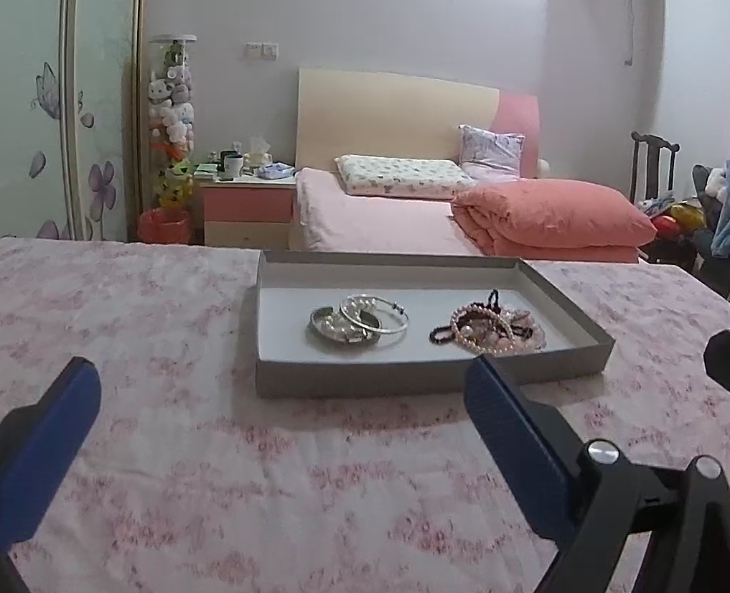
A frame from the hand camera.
Euclidean the spot at x=240, y=197–the spot at x=427, y=54 (metres) = 1.32
distance from the spot at x=541, y=62 to the spot at x=20, y=443 (metres) = 2.97
camera range to the spot at x=427, y=54 (metres) = 2.20
the spot at x=20, y=443 camera depth (metres) = 0.06
the spot at x=275, y=162 distance from lens (metres) = 2.29
